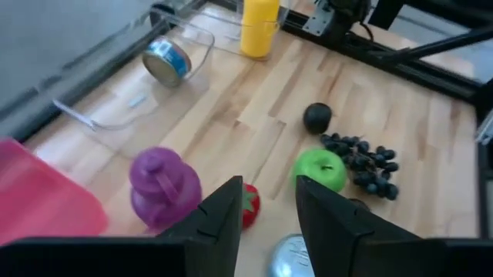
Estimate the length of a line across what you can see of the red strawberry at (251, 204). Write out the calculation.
Physical size ≈ 5.5 cm
Edge pixels: (250, 226), (252, 186)
Apparent size = sqrt((252 - 250)^2 + (226 - 186)^2) = 40 px
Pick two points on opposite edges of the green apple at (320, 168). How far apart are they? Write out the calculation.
Physical size ≈ 7.7 cm
Edge pixels: (294, 163), (347, 174)
Apparent size = sqrt((347 - 294)^2 + (174 - 163)^2) = 54 px
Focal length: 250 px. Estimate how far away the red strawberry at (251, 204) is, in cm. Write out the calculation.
Distance = focal length * physical size / apparent size = 250 * 5.5 / 40 = 34.4 cm
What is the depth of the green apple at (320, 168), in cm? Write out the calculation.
Distance = focal length * physical size / apparent size = 250 * 7.7 / 54 = 35.6 cm
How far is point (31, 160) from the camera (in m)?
0.38
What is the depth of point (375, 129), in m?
0.50
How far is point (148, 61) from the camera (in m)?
0.47
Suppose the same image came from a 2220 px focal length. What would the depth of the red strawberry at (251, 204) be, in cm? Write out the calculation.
Distance = focal length * physical size / apparent size = 2220 * 5.5 / 40 = 305.2 cm
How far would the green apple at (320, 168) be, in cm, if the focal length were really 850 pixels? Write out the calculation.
Distance = focal length * physical size / apparent size = 850 * 7.7 / 54 = 121.2 cm
